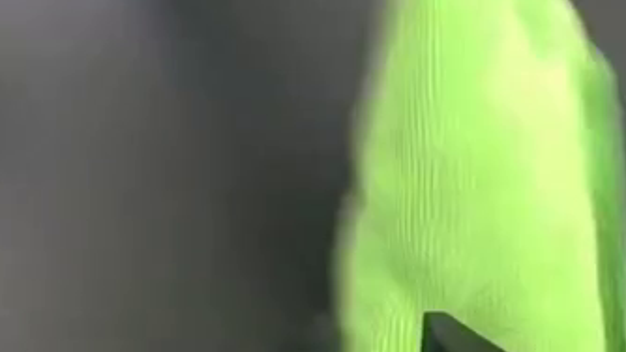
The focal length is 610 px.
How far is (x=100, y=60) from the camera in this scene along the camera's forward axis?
0.236 metres

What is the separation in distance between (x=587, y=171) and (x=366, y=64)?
8.0cm

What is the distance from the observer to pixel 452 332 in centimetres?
9.3

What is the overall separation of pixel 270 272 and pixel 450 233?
0.201ft

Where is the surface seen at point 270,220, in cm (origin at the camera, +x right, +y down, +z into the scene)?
(-1.3, 1.4, 18.8)

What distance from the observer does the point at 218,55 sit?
221 millimetres

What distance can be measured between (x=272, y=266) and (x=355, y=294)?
0.039 meters

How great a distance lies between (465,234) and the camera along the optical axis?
0.141 metres

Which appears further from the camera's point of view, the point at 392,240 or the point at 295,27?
the point at 295,27

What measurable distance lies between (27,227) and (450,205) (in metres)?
0.148

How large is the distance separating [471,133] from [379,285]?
0.043m

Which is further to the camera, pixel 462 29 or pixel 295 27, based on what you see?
pixel 295 27

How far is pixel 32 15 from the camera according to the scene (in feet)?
0.841

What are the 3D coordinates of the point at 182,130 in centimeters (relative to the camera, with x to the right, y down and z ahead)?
(-4.4, -1.5, 21.1)

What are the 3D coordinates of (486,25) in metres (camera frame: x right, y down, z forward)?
(0.045, -0.039, 0.160)

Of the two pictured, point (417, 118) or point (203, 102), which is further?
point (203, 102)

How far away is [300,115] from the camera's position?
201mm

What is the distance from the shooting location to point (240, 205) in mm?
193

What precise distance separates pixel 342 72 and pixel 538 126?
0.237ft

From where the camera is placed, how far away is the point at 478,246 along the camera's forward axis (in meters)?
0.140

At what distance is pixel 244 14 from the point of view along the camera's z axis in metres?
0.226
